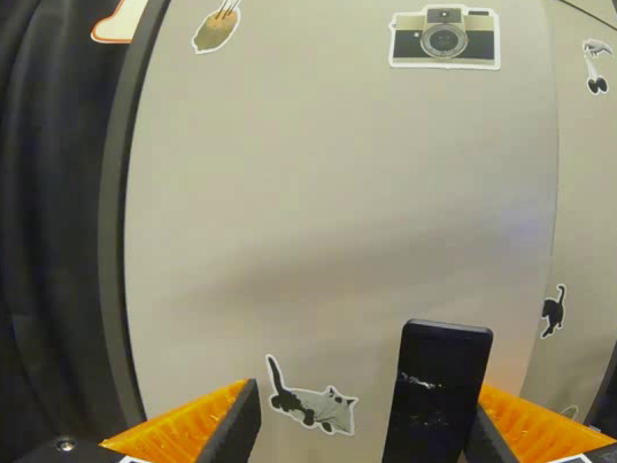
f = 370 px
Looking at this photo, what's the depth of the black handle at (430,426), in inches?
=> ~4.5 inches.
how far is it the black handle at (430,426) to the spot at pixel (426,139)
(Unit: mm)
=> ~123 millimeters.
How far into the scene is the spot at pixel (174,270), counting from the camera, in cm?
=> ~17.5 centimeters.
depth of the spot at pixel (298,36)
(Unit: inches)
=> ~5.7 inches.
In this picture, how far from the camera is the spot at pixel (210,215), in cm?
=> ~16.4 centimeters.
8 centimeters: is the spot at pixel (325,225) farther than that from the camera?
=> Yes.
